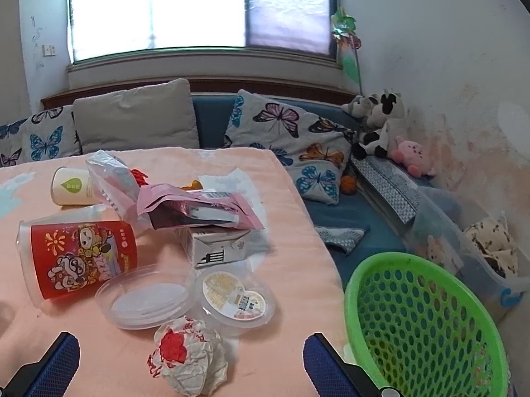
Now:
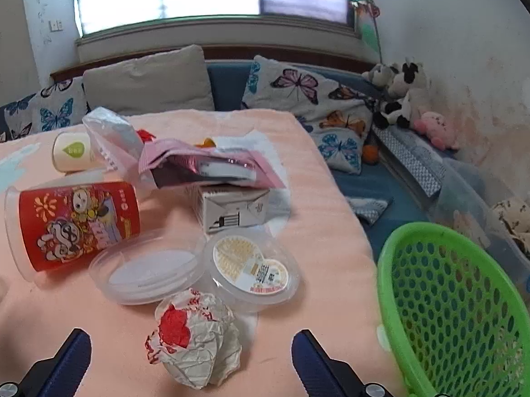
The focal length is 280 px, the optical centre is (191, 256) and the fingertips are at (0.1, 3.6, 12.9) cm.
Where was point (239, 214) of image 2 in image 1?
[224, 252]
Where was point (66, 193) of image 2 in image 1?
[73, 230]
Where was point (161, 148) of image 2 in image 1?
[157, 193]
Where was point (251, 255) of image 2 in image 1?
[234, 288]
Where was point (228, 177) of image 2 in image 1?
[214, 220]
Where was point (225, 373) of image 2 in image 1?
[214, 384]
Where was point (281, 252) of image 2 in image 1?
[259, 285]
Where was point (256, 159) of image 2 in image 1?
[239, 203]
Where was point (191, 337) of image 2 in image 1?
[187, 354]
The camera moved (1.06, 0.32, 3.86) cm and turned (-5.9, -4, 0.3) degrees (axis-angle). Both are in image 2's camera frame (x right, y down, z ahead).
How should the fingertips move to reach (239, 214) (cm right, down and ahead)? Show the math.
In image 1: (224, 252)
Lens distortion: small
Without the rotation = (224, 252) rotated by (5.9, 4, -0.3) degrees = (244, 223)
Disparity in y = 223 - 214 = 9 px, too small to triangulate
Depth ≈ 26.1 cm
Right of the camera ≈ 4.6 cm
Down from the camera ≈ -4.0 cm
From the fingertips = (right, down, depth) - fingertips = (4.6, -4.0, 26.1) - (0.1, 3.6, 12.9) = (4.5, -7.6, 13.2) cm
If I closed now, would that point be between the fingertips? no
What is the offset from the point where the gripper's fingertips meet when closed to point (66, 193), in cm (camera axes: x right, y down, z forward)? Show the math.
In image 1: (73, 230)
Lens distortion: too large to triangulate
Depth ≈ 21.9 cm
Right of the camera ≈ -10.7 cm
Down from the camera ≈ -5.4 cm
From the fingertips = (right, down, depth) - fingertips = (-10.7, -5.4, 21.9) - (0.1, 3.6, 12.9) = (-10.8, -9.0, 9.0) cm
If I closed now, would that point be between the fingertips? no
